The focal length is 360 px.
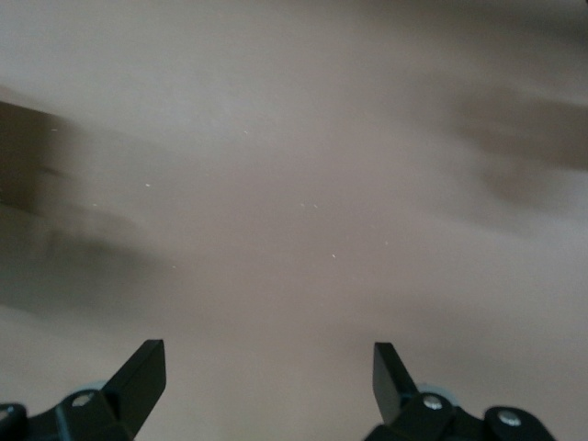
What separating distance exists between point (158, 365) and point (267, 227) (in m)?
0.46

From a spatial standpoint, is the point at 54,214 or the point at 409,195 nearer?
the point at 409,195

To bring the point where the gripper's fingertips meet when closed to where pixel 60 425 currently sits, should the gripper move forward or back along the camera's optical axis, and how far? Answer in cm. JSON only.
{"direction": "back", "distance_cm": 6.1}

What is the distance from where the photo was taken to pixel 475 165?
1.849ft

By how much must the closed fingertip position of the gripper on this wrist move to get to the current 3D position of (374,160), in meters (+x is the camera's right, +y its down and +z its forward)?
(0.137, -0.159, 0.412)

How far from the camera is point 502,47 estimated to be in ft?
1.78

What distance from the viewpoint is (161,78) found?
590 millimetres

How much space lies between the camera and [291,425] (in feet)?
2.08

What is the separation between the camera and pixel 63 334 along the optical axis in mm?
653

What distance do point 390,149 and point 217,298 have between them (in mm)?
386

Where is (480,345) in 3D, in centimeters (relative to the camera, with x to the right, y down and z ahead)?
(30.8, 20.8, 59.2)

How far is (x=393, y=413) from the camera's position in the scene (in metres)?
0.13

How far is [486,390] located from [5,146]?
93.8 cm

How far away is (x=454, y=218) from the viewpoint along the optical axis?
1.884 ft

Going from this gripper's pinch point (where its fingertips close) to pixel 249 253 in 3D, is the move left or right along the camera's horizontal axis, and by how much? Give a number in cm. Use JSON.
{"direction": "left", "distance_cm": 6.9}

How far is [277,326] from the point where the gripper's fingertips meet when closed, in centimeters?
47.0

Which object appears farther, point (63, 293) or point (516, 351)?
point (63, 293)

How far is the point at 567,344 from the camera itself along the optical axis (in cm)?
58.0

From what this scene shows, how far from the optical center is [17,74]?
1.995 ft

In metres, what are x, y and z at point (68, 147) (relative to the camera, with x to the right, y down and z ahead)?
(-0.398, -0.130, 0.615)

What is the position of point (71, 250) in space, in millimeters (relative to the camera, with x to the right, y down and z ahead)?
(-405, 51, 634)

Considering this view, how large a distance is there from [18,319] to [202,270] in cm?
36.9

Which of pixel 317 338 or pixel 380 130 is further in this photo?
pixel 317 338

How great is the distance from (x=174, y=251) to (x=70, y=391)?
34.6 centimetres

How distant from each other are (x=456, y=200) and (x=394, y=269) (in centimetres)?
14.9
